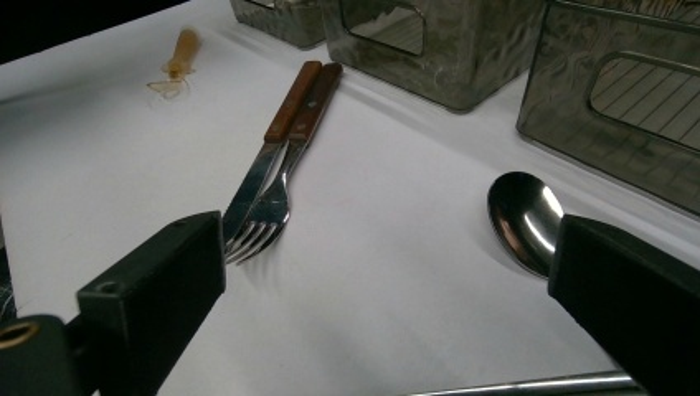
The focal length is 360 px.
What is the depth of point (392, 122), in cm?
24.4
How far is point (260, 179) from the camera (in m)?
0.22
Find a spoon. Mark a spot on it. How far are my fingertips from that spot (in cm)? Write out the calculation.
Where the fingertips would meet: at (378, 219), depth ≈ 11.2 cm
Spoon: at (525, 213), depth ≈ 15.8 cm
Forward = object depth - fingertip depth = 15.8 - 11.2 = 4.6 cm
Right of the fingertips ≈ 6.9 cm
Down from the fingertips ≈ 0.0 cm
Total distance = √(forward² + right² + down²) = √(4.6² + 6.9² + 0.0²) = 8.3 cm
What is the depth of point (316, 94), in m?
0.26
